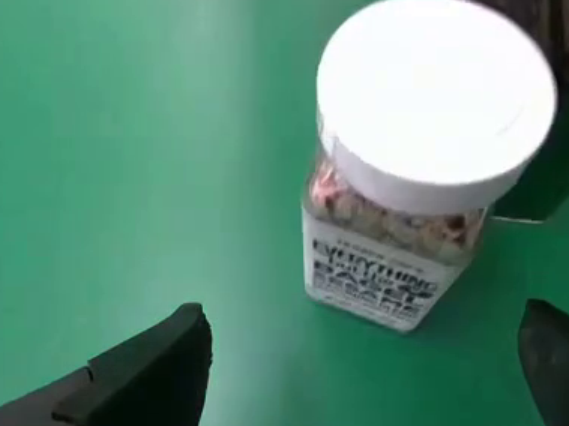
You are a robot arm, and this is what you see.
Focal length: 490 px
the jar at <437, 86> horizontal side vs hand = right
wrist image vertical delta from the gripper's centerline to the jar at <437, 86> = up: 5 centimeters
